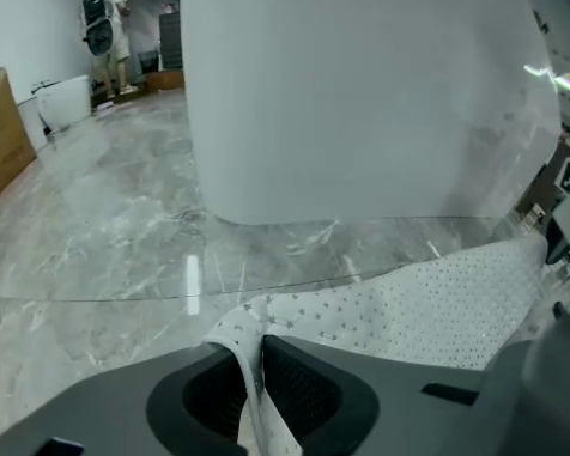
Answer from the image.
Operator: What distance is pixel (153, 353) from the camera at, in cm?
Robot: about 13.5 cm
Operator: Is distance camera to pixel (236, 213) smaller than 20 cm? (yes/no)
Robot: no
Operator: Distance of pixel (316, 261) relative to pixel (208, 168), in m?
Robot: about 0.206 m
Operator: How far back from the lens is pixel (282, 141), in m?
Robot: about 0.217 m
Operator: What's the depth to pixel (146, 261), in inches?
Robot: about 8.2 in
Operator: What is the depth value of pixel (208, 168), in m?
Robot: about 0.237 m
